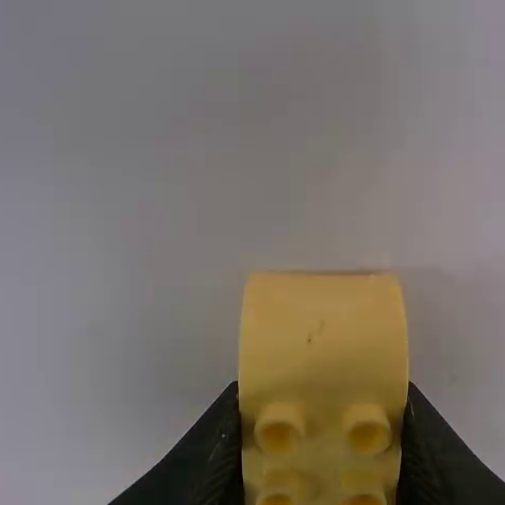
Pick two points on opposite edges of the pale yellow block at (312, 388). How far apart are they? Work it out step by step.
True size ≈ 3.2 cm
Edges: (239, 388), (406, 388)
Size in the image = 406 - 239 = 167 px
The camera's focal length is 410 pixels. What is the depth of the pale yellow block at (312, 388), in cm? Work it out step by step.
Distance = focal length · true size / size in the image = 410 · 3.2 / 167 = 7.9 cm
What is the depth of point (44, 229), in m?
0.09
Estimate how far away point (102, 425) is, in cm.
10.6
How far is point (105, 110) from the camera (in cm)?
8.2
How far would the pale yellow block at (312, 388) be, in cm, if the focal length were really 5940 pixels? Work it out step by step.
Distance = focal length · true size / size in the image = 5940 · 3.2 / 167 = 113.8 cm
